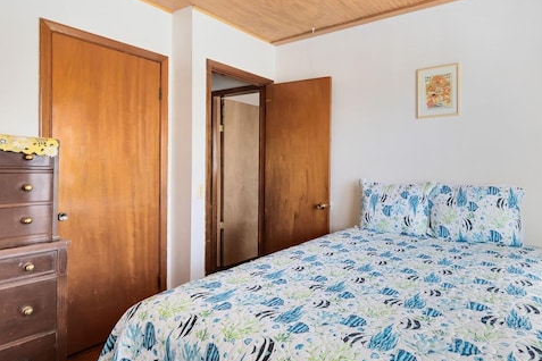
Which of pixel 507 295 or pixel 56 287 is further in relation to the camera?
pixel 56 287

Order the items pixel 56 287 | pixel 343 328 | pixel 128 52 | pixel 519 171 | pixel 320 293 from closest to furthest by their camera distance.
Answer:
pixel 343 328, pixel 320 293, pixel 56 287, pixel 519 171, pixel 128 52

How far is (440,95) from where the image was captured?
2.54 m

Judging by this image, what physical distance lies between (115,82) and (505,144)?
280 cm

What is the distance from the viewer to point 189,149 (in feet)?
9.37

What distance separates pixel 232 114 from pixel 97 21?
197 cm

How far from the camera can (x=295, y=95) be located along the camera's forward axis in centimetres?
333

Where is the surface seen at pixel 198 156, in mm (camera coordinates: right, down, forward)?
(-575, -203, 2893)

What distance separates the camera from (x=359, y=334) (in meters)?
1.05

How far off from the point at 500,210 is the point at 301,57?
227cm

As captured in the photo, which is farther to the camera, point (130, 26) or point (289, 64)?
point (289, 64)

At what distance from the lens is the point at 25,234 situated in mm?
1779

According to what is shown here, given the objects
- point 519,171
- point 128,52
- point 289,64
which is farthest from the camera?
point 289,64

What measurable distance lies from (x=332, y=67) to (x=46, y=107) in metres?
2.24

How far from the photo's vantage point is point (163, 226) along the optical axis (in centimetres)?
291

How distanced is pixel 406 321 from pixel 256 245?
3.67 m

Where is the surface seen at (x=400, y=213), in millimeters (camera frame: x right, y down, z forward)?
(953, 244, 2468)

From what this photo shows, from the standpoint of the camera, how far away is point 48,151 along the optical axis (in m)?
1.81

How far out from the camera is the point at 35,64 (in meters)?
2.22

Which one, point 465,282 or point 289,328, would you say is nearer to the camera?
point 289,328

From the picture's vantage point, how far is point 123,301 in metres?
2.72

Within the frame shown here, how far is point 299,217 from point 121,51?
6.53 feet

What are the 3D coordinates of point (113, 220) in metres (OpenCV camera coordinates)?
(-1.11, 0.28, 2.62)
